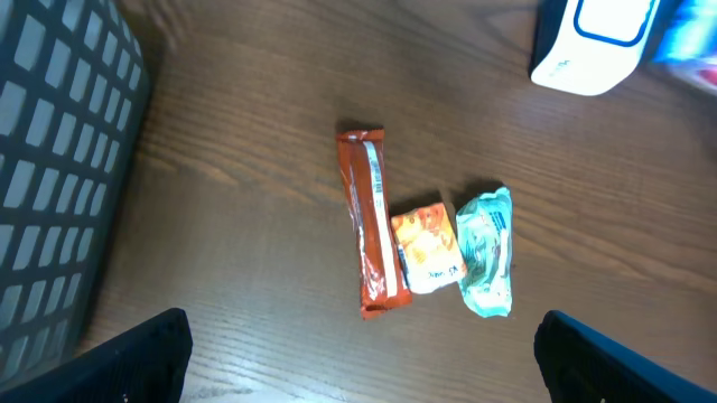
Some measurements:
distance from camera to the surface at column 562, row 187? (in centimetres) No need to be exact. Its depth is about 39 centimetres.
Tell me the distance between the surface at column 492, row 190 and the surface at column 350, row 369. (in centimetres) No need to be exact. Best guess: 23 centimetres.
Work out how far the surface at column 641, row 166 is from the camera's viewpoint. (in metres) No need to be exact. It's 0.41 metres away.
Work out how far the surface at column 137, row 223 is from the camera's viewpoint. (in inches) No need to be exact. Around 13 inches.
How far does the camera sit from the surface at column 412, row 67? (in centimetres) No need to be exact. Close to 39 centimetres.
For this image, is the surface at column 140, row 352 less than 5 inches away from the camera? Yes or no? Yes
